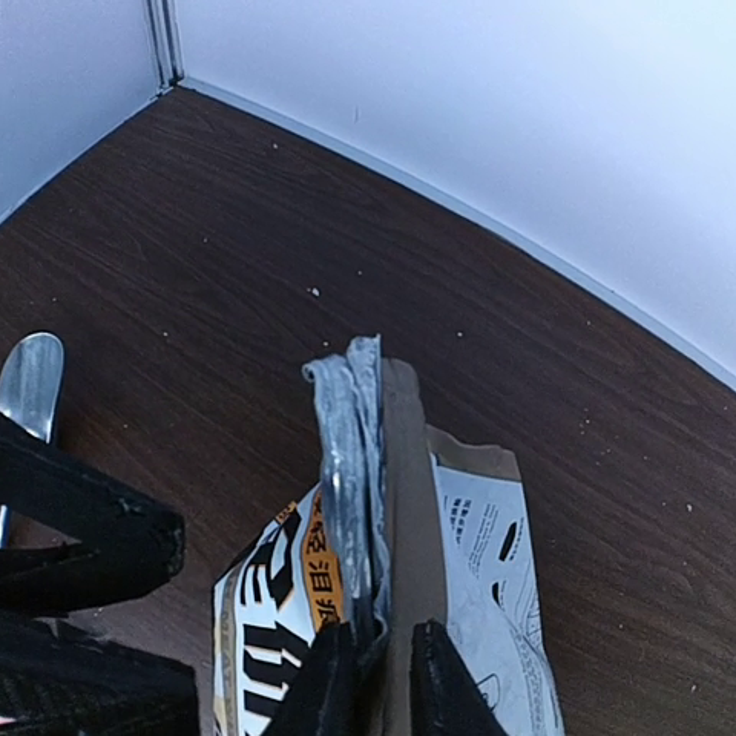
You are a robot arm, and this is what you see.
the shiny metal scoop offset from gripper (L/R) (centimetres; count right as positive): -27.4
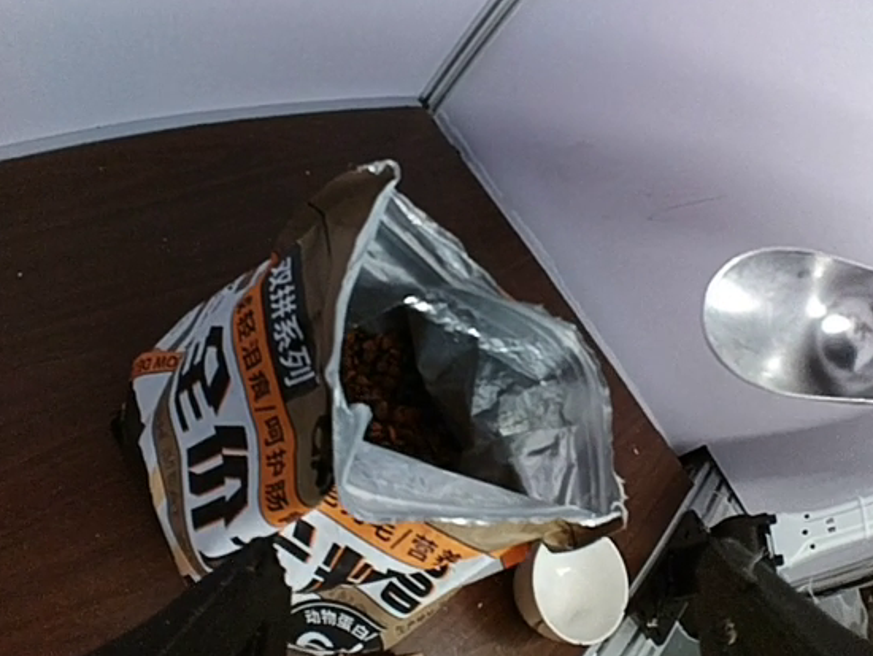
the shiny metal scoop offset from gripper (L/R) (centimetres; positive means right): +12.3
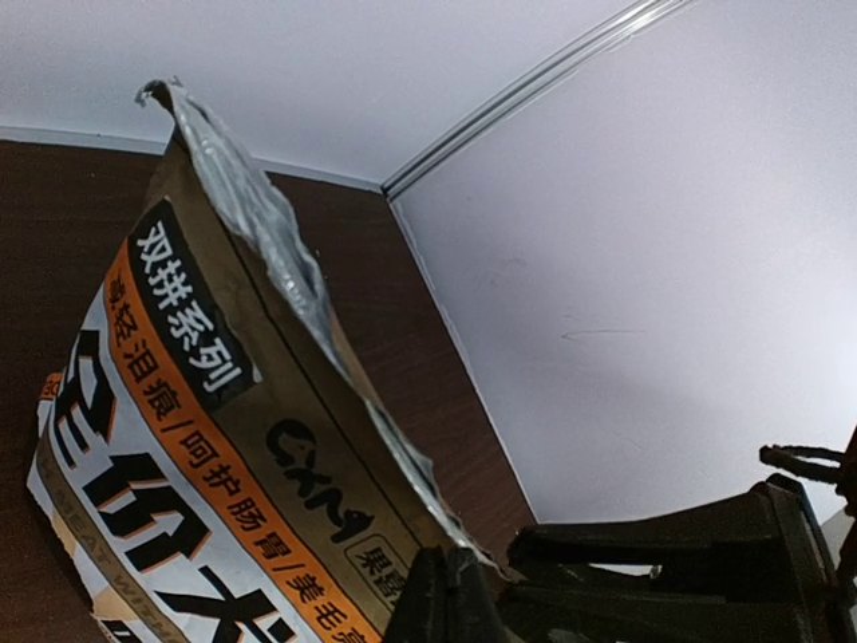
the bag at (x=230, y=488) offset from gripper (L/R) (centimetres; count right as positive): -6.3
